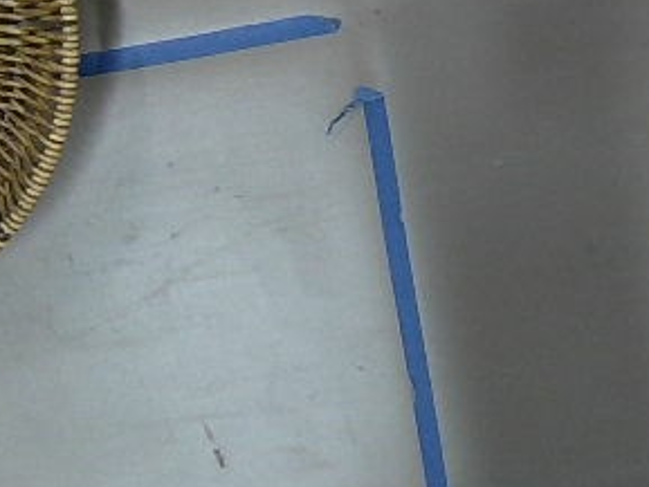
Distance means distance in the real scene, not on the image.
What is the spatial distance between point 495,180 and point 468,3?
0.260ft

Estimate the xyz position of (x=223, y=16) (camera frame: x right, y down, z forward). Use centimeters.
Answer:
(-4.4, -9.9, 45.4)

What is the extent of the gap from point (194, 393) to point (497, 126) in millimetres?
188

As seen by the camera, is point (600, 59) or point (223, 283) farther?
point (223, 283)

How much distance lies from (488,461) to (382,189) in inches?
5.52

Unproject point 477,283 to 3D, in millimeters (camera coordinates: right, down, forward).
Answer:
(70, 19, 474)

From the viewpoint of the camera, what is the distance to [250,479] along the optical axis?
50.1cm

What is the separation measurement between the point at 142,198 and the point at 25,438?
0.428ft

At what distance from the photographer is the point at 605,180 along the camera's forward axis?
46.1 centimetres

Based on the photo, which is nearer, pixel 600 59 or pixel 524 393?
pixel 600 59

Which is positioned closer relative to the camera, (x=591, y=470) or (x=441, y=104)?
(x=441, y=104)

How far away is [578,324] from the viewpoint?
1.561ft

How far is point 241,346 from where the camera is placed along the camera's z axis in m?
0.486

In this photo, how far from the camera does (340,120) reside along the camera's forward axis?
1.514ft

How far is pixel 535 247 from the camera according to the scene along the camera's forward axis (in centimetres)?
46.9

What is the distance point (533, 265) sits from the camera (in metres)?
0.471

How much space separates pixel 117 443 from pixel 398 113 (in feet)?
0.673

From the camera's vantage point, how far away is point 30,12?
44.3 centimetres

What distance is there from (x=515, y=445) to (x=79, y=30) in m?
0.271

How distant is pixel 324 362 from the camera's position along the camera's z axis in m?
0.486

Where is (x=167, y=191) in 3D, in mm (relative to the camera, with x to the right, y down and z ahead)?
(-71, -23, 472)
